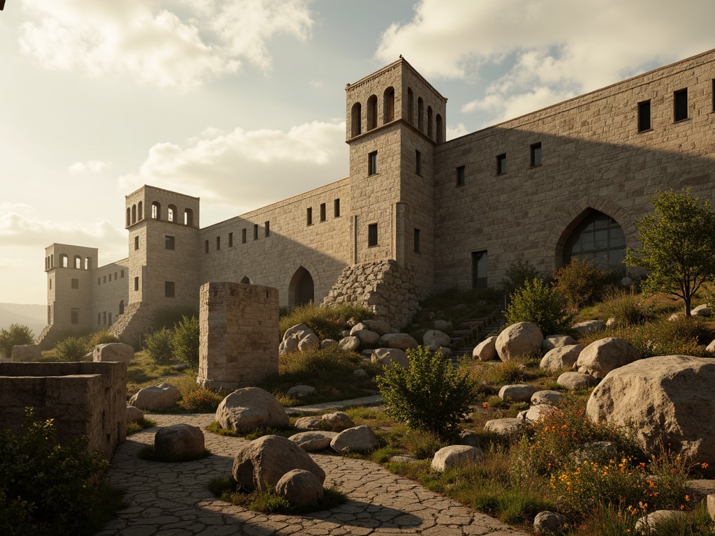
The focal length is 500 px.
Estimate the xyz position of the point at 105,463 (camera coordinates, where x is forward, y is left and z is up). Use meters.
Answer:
(4.78, 2.40, -1.86)

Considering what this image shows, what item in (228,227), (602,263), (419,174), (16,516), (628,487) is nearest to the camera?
(16,516)

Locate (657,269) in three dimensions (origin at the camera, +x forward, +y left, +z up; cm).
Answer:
(1287, -780, -4)

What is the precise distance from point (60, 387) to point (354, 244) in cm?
1729

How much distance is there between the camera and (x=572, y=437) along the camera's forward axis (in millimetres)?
6337

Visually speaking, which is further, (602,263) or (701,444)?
(602,263)

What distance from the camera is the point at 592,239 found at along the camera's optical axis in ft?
61.3

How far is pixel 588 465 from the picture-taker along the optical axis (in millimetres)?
5108

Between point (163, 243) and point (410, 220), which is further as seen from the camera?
point (163, 243)

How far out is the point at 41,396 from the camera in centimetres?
549

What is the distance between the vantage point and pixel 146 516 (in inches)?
197

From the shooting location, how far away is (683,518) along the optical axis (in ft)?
13.7

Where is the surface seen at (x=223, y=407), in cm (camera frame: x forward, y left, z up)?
(923, 248, -258)

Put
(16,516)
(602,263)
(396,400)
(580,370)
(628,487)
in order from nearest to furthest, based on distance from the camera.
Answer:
(16,516) → (628,487) → (396,400) → (580,370) → (602,263)

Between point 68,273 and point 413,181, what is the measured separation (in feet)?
126

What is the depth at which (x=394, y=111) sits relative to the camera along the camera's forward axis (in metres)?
21.3

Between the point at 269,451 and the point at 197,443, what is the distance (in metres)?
2.32

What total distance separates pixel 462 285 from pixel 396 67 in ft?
31.2

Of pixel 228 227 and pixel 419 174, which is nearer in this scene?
pixel 419 174

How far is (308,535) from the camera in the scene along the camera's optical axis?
4491 mm

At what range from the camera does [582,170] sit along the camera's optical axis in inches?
730

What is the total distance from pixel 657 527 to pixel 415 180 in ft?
60.1

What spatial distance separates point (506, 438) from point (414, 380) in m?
1.60
